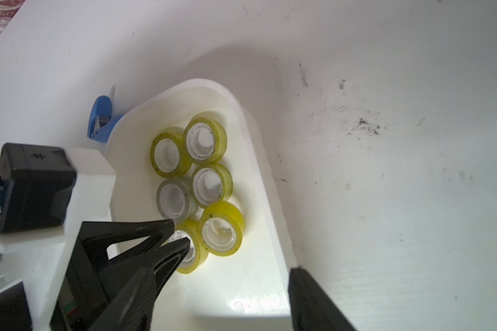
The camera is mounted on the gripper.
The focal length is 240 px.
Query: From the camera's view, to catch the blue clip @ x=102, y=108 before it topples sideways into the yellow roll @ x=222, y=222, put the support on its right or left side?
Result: right
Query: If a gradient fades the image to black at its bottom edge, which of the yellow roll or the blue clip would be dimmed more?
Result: the yellow roll
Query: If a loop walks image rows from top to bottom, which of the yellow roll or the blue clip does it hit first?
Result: the blue clip
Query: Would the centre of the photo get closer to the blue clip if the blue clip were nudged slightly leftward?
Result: no
